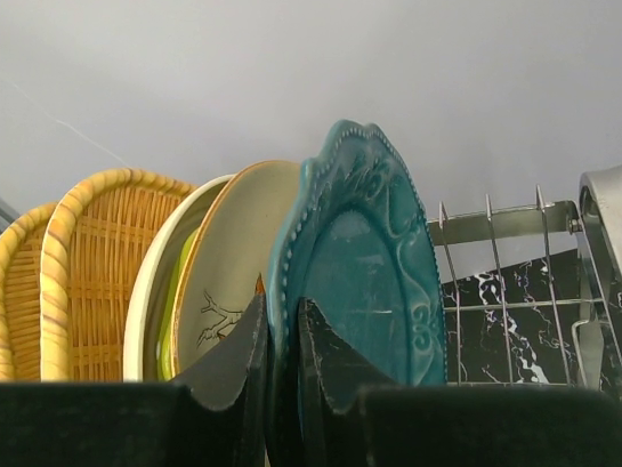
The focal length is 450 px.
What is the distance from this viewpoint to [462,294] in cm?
69.6

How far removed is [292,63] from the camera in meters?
0.460

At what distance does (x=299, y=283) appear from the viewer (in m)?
0.138

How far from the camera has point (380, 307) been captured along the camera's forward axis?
0.221m

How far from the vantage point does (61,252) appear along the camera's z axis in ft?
0.653

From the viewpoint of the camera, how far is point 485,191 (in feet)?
1.935

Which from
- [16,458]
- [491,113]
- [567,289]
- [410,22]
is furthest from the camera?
[567,289]

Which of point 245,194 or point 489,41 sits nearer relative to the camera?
point 245,194

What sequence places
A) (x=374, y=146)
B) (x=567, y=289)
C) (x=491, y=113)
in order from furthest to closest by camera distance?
1. (x=567, y=289)
2. (x=491, y=113)
3. (x=374, y=146)

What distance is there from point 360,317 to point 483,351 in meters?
0.489

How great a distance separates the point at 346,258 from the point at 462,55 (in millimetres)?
358

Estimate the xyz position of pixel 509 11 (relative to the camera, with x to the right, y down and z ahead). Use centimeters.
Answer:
(18.9, -21.1, 43.5)

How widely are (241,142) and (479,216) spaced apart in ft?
0.997

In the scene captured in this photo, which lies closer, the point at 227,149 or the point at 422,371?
the point at 422,371

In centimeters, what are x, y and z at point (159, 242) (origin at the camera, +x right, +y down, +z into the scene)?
(-6.6, 0.4, 19.0)

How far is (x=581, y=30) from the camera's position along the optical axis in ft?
1.475

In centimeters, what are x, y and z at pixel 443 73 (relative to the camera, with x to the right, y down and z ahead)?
(13.8, -16.7, 47.5)

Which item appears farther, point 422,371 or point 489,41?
point 489,41

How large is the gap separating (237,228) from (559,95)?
44.4 cm

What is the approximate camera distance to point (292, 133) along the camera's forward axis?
1.697 ft

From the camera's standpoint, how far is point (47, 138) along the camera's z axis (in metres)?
0.508

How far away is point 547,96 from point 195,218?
0.450m

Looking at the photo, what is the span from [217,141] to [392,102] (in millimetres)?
203
